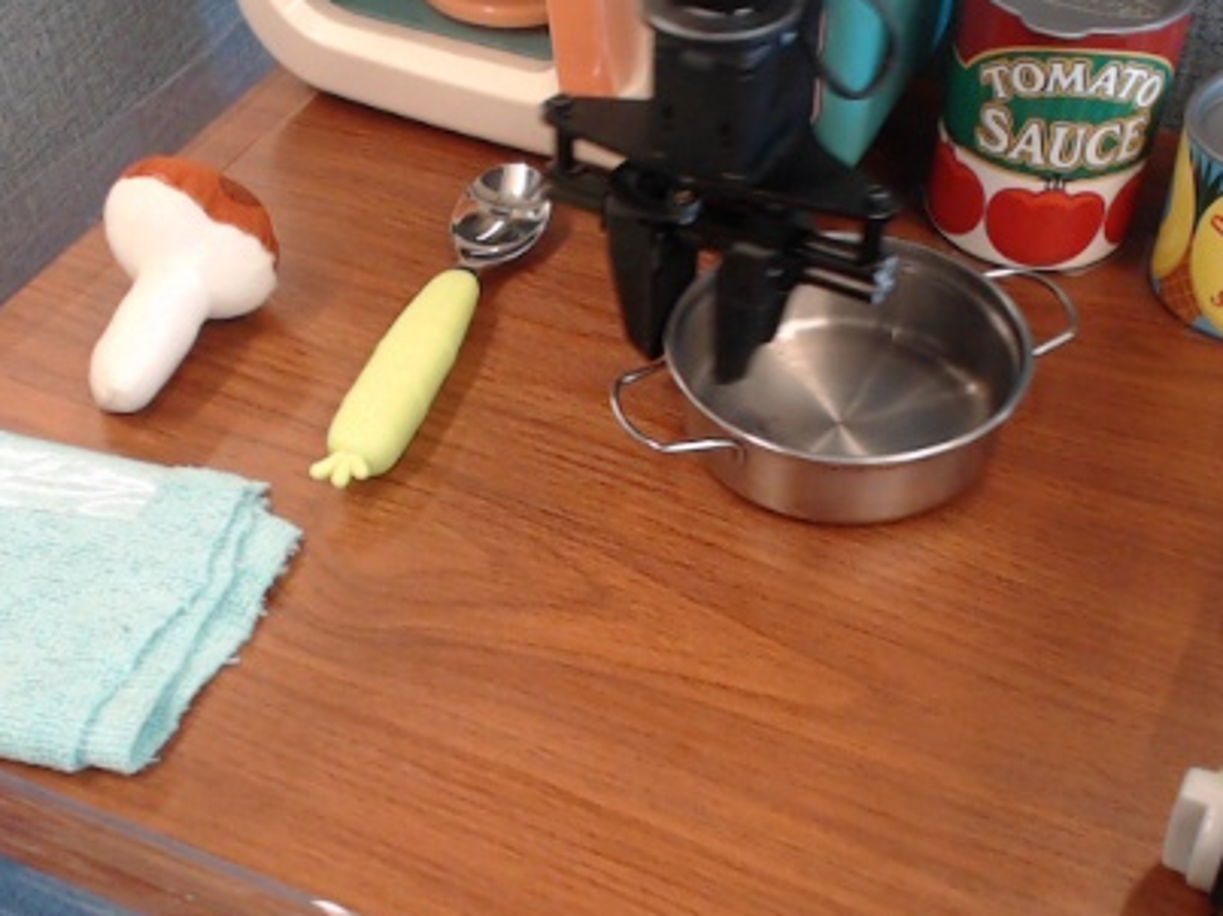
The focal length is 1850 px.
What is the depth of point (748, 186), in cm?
47.3
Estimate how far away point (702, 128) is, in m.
0.466
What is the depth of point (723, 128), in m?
0.463
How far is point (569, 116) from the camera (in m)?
0.495
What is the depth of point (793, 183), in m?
0.473
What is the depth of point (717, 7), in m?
0.440
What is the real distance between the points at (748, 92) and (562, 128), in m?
0.067
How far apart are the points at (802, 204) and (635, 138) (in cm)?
5.1
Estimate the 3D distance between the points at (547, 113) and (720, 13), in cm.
7.1
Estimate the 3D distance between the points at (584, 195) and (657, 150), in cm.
3.8
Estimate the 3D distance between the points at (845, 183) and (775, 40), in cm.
4.6
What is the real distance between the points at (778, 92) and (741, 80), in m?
0.021
